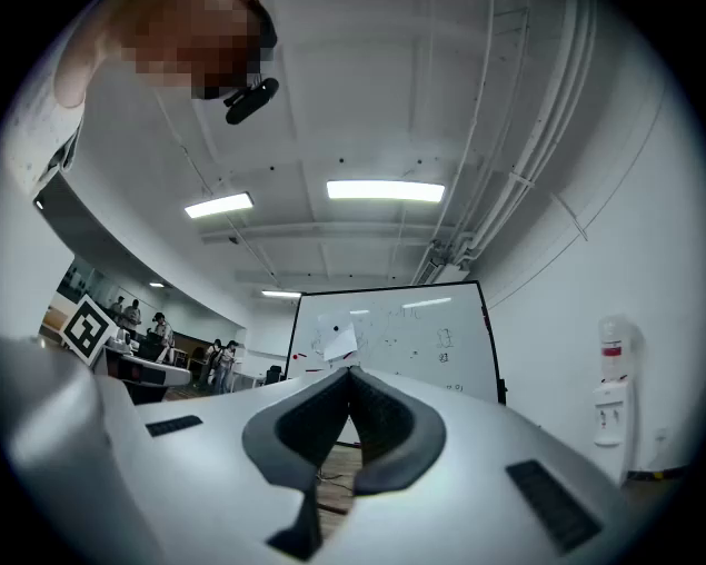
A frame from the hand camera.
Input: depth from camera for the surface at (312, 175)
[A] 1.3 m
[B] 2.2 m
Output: [B] 2.2 m
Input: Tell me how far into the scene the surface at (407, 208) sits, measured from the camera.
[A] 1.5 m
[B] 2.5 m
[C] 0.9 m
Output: [B] 2.5 m
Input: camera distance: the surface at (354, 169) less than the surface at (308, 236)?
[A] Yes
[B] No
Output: [A] Yes
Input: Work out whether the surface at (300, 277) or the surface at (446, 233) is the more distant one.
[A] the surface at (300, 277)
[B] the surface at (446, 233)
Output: [A] the surface at (300, 277)
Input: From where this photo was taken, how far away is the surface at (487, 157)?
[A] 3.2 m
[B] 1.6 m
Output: [B] 1.6 m
